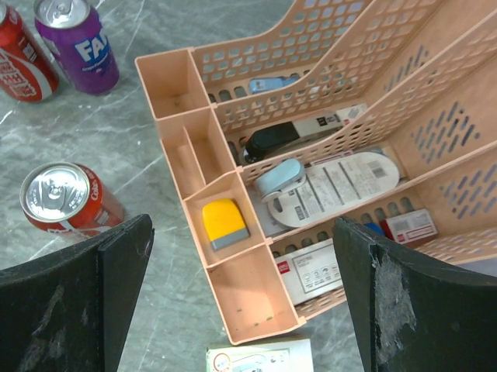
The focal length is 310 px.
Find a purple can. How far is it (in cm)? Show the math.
Pixel: (67, 25)
Edges: (53, 53), (104, 33)
Size in the image = √((104 − 53)² + (53 − 33)²) = 55 px
Physical size ≈ 5.9 cm
Depth = focal length × physical size / size in the image = 310 × 5.9 / 55 = 33.3 cm
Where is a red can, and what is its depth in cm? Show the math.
Pixel: (66, 201)
Edges: (67, 234), (79, 164)
Size in the image = √((79 − 67)² + (234 − 164)²) = 71 px
Physical size ≈ 6.2 cm
Depth = focal length × physical size / size in the image = 310 × 6.2 / 71 = 27.1 cm
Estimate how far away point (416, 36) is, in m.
0.36
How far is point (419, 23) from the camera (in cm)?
34.0
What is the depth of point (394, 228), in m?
0.41
